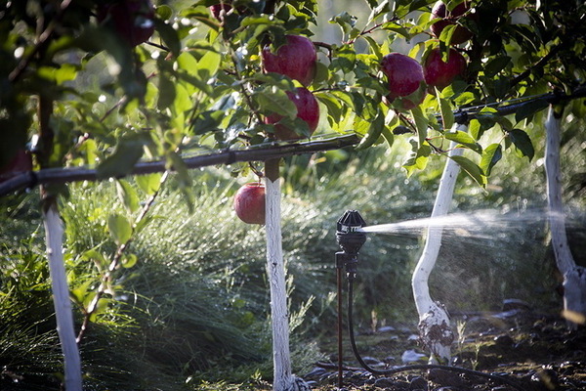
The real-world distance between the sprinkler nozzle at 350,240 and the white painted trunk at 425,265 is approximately 26 cm.
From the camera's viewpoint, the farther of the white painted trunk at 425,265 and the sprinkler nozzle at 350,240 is the white painted trunk.
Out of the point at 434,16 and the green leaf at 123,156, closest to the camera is the green leaf at 123,156.
